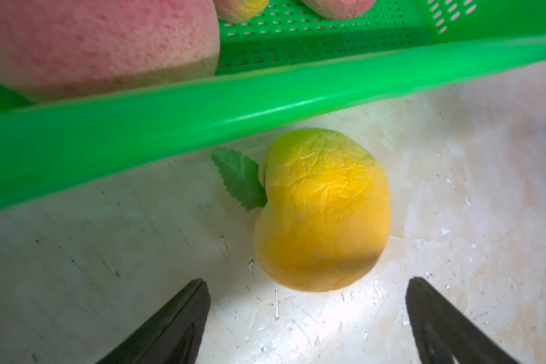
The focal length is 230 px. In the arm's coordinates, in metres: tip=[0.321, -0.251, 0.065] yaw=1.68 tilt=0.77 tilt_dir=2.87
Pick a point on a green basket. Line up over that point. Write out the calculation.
Green basket: at (451, 26)
Spot straight below the gripper: (304, 293)
Error right in the image ~ 0.150 m
Error up in the image ~ 0.190 m
Image right, in the arm's axes = (cos(yaw), sin(yaw)) = (cos(1.68), sin(1.68)) = (-0.109, 0.994)
Image up, in the arm's axes = (-sin(yaw), cos(yaw)) = (-0.994, -0.109)
Move = error right * image right + error up * image up = 0.150 * (-0.109, 0.994) + 0.190 * (-0.994, -0.109) = (-0.205, 0.128) m
Goal = tip + move = (0.321, -0.251) + (-0.205, 0.128) = (0.116, -0.123) m
Distance to move = sqrt((-0.205)**2 + 0.128**2) = 0.242 m
Lined up already (within 0.02 m)? 0.242 >= 0.02, so no
